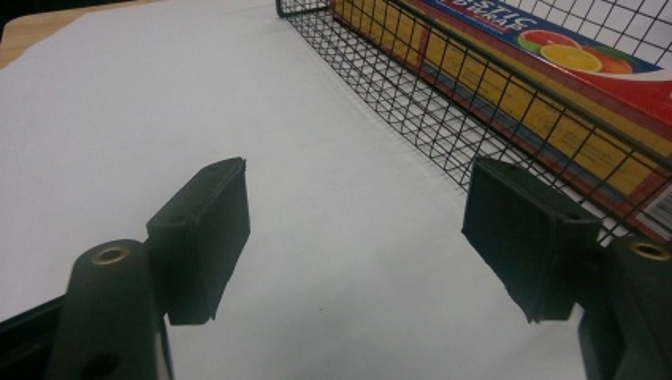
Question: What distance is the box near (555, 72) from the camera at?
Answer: 178 millimetres.

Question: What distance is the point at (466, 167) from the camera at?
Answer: 208 millimetres.

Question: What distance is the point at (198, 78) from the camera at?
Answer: 271 millimetres.

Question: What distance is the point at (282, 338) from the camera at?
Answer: 135 millimetres.

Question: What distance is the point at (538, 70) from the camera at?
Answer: 186 millimetres.

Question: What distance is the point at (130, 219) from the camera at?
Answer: 174 millimetres.

